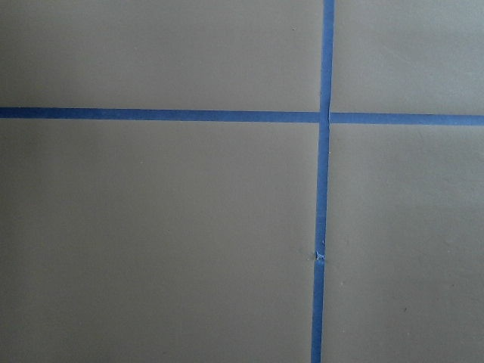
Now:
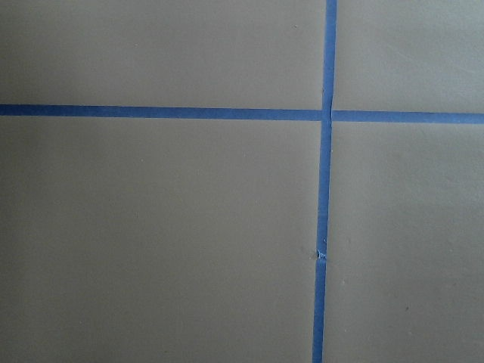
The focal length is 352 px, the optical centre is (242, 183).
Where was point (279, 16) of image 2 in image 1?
[277, 19]
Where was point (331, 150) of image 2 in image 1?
[329, 152]
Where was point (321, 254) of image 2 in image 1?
[319, 255]
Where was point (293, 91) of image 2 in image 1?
[291, 93]
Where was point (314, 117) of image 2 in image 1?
[312, 119]
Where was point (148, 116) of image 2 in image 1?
[147, 118]
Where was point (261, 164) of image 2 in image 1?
[259, 166]
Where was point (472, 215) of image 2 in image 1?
[469, 216]
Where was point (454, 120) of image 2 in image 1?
[451, 122]
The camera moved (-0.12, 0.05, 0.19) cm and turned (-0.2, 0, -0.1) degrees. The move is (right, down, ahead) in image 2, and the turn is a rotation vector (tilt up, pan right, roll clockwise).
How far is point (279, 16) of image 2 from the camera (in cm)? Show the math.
Same point in image 1: (277, 19)
Lens distortion: small
With the camera's turn undone = (277, 19) rotated by (0.2, 0, 0.1) degrees = (277, 18)
Disparity in x = 277 - 279 = -2 px, too small to triangulate
Depth ~ 31.9 cm
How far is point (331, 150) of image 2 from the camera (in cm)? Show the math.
Same point in image 1: (329, 152)
Lens distortion: small
With the camera's turn undone = (329, 152) rotated by (0.2, 0, 0.1) degrees = (329, 151)
Disparity in x = 329 - 331 = -2 px, too small to triangulate
Depth ~ 33.1 cm
